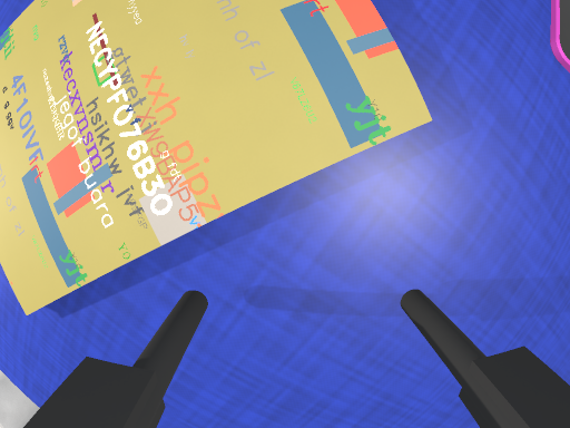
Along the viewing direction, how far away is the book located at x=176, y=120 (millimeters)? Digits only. 99
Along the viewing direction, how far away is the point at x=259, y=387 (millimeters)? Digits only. 133
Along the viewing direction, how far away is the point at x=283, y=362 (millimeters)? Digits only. 130
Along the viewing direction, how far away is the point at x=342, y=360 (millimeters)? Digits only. 129
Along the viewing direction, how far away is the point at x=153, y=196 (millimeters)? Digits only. 104
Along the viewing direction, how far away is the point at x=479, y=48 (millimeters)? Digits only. 103
